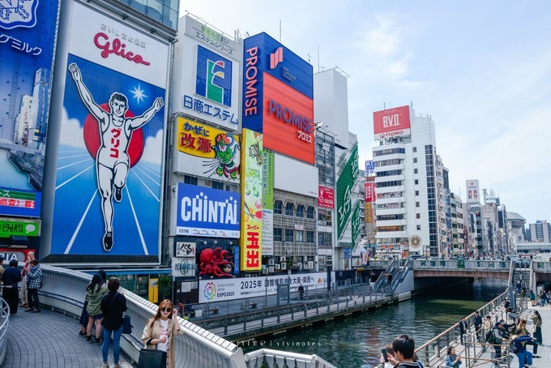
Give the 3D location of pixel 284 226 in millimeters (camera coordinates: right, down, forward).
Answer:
(1174, 5361, 53938)

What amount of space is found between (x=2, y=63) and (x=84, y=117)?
6191 mm

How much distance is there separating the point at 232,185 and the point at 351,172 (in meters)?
31.7

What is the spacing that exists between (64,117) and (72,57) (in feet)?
15.3

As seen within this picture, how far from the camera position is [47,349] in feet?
33.2

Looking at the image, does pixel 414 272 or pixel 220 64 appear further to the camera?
pixel 414 272

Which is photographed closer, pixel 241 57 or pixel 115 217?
pixel 115 217

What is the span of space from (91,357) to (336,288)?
40.9m

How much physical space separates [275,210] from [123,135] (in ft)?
77.3

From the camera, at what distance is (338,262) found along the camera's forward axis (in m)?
68.2

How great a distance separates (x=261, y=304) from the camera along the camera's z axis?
36.1 meters

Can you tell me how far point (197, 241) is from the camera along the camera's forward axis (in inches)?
1574

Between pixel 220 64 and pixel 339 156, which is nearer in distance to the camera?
pixel 220 64

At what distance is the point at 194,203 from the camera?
130 feet

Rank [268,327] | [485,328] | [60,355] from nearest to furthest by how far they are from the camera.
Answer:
[60,355] → [485,328] → [268,327]

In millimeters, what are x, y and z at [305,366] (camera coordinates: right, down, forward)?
(545, 3367, 7887)

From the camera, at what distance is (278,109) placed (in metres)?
55.2

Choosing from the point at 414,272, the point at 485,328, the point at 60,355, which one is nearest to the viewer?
the point at 60,355

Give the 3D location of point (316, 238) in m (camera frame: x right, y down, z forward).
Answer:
(5.71, 7.63, 59.72)

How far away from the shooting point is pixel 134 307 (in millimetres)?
10438

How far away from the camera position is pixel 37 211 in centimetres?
2861

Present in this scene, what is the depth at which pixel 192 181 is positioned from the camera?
137ft

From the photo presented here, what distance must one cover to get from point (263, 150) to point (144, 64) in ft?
60.9
